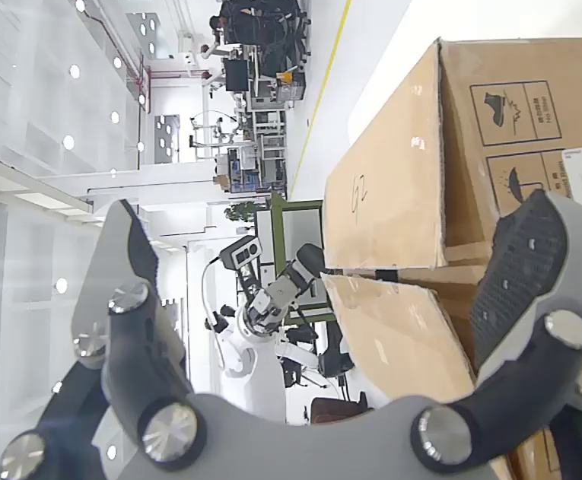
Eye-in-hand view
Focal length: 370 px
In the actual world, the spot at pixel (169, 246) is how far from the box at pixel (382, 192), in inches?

289.0 in

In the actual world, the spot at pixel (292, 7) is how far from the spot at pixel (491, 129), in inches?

178.0 in

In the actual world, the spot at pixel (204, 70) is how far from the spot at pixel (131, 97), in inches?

61.3 in

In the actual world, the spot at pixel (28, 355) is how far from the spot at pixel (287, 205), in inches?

195.3 in

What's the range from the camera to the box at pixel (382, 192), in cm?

Close to 25.1 cm.

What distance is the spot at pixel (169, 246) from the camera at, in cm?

The depth is 719.3 cm.

